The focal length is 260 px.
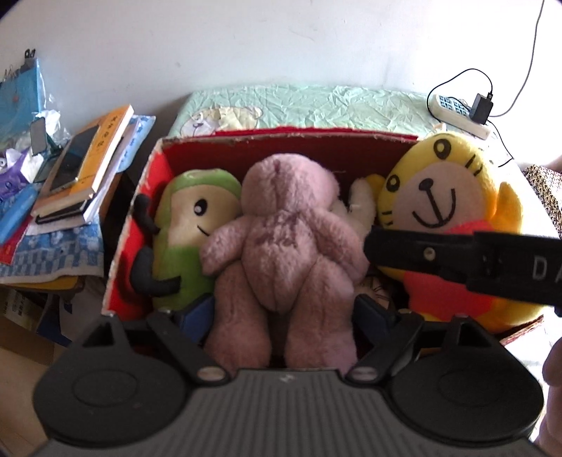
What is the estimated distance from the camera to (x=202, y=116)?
1.468 ft

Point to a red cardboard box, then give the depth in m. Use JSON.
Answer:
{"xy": [281, 139], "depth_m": 0.203}

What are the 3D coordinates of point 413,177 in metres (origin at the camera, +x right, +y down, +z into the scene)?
(0.096, -0.043, 0.182)

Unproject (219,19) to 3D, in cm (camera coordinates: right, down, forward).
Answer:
(-14.6, -44.4, 39.3)

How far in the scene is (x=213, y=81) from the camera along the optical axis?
0.514 meters

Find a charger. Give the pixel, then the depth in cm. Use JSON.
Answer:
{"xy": [481, 109], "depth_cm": 41.7}

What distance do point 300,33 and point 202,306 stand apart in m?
0.567

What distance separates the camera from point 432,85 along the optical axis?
541 mm

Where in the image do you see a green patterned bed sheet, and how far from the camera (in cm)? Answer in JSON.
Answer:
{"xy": [316, 105], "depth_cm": 48.1}

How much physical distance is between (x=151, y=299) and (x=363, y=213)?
174mm

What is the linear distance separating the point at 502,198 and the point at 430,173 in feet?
0.192

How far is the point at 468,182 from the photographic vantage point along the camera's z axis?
0.151 meters

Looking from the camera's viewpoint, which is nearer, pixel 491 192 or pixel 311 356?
pixel 311 356

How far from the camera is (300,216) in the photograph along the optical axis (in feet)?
0.506

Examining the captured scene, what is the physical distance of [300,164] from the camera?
0.161 m

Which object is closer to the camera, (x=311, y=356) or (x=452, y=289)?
(x=311, y=356)

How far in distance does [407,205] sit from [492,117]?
2.620 ft

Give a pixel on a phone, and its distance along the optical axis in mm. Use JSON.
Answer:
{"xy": [75, 156], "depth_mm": 332}

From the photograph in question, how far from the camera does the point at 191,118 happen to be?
0.446m

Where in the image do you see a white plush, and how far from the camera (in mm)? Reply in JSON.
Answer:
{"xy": [360, 204], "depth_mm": 209}

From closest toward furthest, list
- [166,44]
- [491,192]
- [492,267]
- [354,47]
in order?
[492,267]
[491,192]
[166,44]
[354,47]

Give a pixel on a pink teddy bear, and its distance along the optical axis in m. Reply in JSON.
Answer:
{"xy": [281, 246], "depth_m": 0.143}

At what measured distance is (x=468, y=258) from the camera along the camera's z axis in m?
0.065
